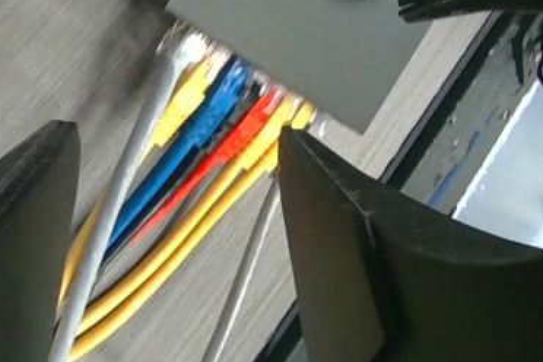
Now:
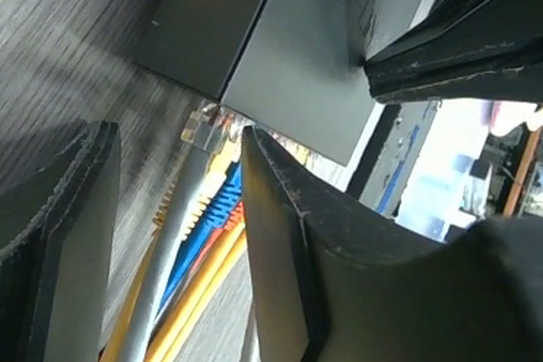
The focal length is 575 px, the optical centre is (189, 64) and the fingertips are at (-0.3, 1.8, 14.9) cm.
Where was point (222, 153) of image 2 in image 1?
[197, 73]
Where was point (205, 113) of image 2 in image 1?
[178, 32]
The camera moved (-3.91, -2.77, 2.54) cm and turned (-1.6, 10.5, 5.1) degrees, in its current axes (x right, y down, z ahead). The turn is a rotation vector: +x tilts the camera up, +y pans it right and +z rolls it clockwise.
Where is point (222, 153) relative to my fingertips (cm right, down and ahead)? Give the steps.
Same point in image 1: (197, 73)
Lens distortion: small
Without the rotation = (197, 73) rotated by (1.6, -10.5, -5.1) degrees = (91, 61)
Parallax in x = 91 - 222 = -131 px
Pixels from centre = 91 - 189 = -98 px
Depth = (focal length * move right - pixels from centre * move ahead) / parallax = (575 * (-3.91) - (-98) * 2.54) / (-131) = (-2248.25 - (-248.92)) / (-131) = -1999.33 / (-131) = 15.3 cm
Right of the camera = (x - centre x) * depth / focal length = (222 - 189) * 15.3 / 575 = 0.9 cm
Down from the camera = (y - centre y) * depth / focal length = (153 - 64) * 15.3 / 575 = 2.4 cm
Offset = (right, down, depth) - fingertips = (0.9, 2.4, 15.3) - (-0.3, 1.8, 14.9) = (1.2, 0.6, 0.4) cm
Would the fingertips close on that exact spot? yes
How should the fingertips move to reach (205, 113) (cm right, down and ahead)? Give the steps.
Same point in image 1: (178, 32)
Lens distortion: small
Without the rotation = (178, 32) rotated by (1.6, -10.5, -5.1) degrees = (67, 21)
Parallax in x = 67 - 205 = -138 px
Pixels from centre = 67 - 189 = -122 px
Depth = (focal length * move right - pixels from centre * move ahead) / parallax = (575 * (-3.91) - (-122) * 2.54) / (-138) = (-2248.25 - (-309.88)) / (-138) = -1938.37 / (-138) = 14.0 cm
Right of the camera = (x - centre x) * depth / focal length = (205 - 189) * 14.0 / 575 = 0.4 cm
Down from the camera = (y - centre y) * depth / focal length = (113 - 64) * 14.0 / 575 = 1.2 cm
Offset = (right, down, depth) - fingertips = (0.4, 1.2, 14.0) - (-0.3, 1.8, 14.9) = (0.7, -0.6, -0.9) cm
Would the fingertips close on that exact spot? maybe
